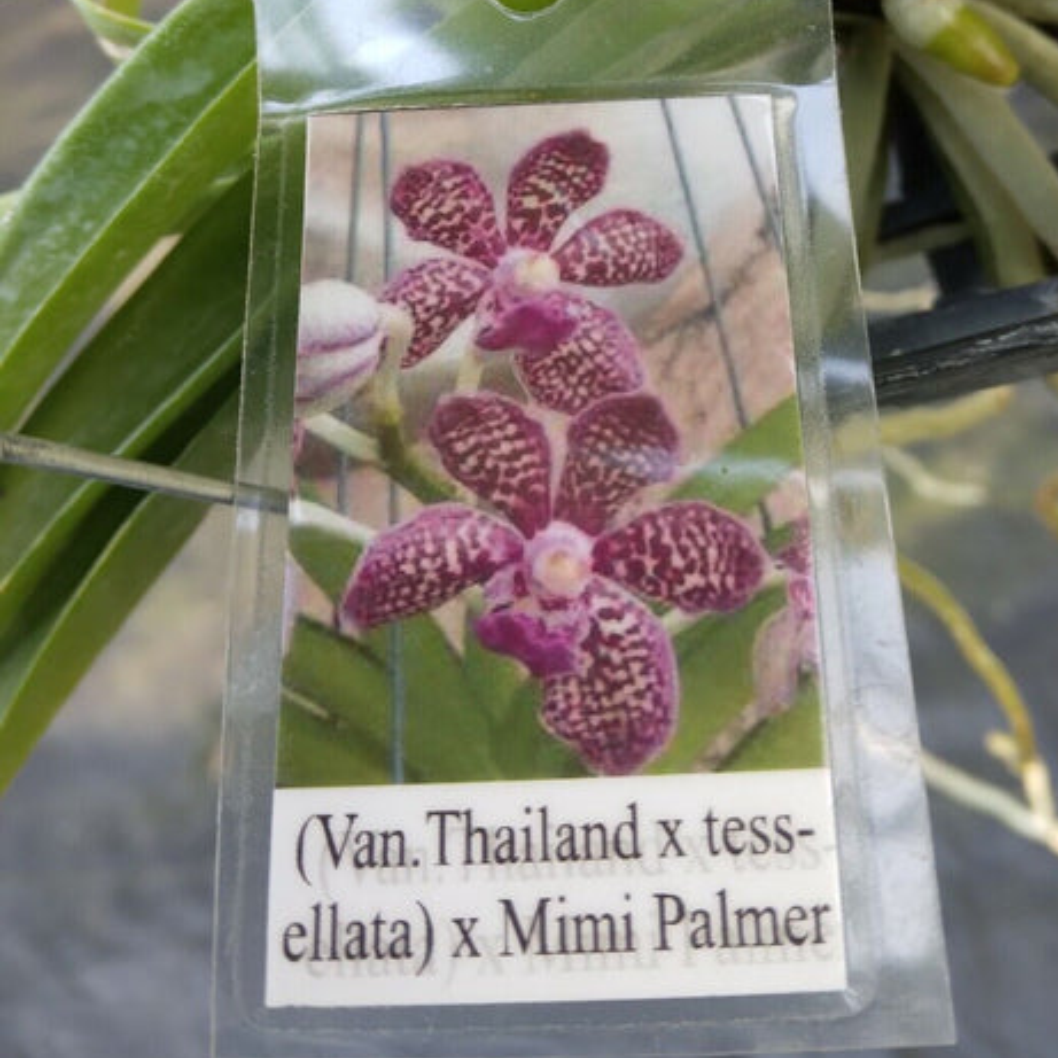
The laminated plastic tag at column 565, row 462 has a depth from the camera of 17.0 cm.
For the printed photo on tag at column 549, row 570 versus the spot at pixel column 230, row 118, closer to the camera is the printed photo on tag at column 549, row 570.
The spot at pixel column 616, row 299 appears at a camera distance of 17.5 cm.
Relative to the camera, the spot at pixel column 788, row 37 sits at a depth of 18.0 cm.
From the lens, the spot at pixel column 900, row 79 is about 23.8 cm away.
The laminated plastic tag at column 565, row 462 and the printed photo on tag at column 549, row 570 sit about 0.9 cm from each other.
